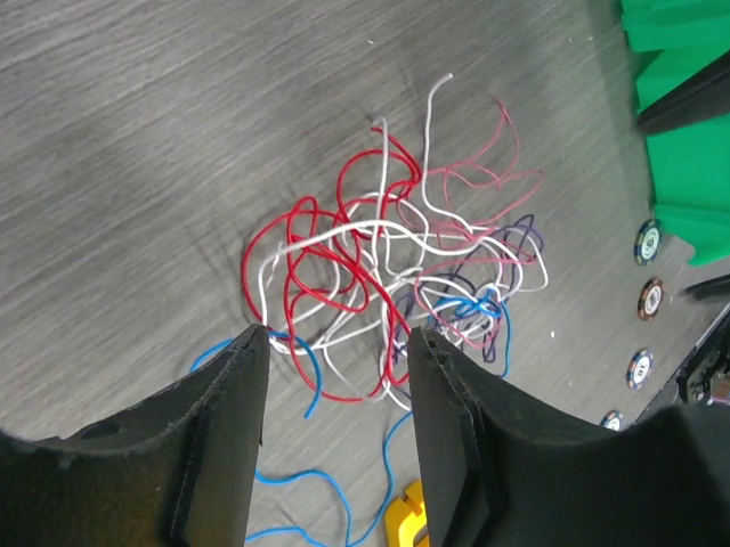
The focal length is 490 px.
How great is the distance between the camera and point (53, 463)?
0.041 metres

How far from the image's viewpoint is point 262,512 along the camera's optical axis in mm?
260

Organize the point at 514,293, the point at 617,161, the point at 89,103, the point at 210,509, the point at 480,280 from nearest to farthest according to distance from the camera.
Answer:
the point at 210,509, the point at 89,103, the point at 480,280, the point at 514,293, the point at 617,161

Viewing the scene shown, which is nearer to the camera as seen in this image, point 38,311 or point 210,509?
point 210,509

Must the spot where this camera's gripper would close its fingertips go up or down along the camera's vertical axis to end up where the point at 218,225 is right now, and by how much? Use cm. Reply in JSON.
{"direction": "up", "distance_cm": 4.0}

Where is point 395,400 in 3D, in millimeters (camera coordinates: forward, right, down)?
(292, 18, 75)

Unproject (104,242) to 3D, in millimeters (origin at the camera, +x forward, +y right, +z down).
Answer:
(187, -100, -12)

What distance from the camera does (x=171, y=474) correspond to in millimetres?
61

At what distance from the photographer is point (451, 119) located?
27.1 centimetres

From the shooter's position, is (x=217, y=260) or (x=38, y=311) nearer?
(x=38, y=311)

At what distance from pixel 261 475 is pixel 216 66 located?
7.75 inches

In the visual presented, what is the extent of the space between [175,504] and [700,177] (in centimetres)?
42.4

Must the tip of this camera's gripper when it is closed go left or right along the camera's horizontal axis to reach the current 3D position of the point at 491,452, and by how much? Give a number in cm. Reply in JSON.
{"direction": "right", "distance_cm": 2.3}

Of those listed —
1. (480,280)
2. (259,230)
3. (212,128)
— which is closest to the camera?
(212,128)

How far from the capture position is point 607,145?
1.181ft

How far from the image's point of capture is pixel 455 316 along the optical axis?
30.6cm

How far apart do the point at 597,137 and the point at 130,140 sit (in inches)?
12.06

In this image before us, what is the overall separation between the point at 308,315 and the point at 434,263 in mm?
84

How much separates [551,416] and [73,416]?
0.190 m

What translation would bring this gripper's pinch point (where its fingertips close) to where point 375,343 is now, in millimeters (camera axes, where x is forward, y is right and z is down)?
(129, 12, 21)

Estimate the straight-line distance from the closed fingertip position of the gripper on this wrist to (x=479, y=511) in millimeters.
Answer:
81

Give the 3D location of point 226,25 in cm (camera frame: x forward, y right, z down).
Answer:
(19.3, -5.5, -9.8)

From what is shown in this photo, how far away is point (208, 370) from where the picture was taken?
102mm

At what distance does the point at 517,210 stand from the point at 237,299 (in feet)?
0.627

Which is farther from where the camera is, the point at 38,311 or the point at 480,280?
the point at 480,280

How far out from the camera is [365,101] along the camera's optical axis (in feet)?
0.780

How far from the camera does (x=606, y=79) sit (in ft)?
1.120
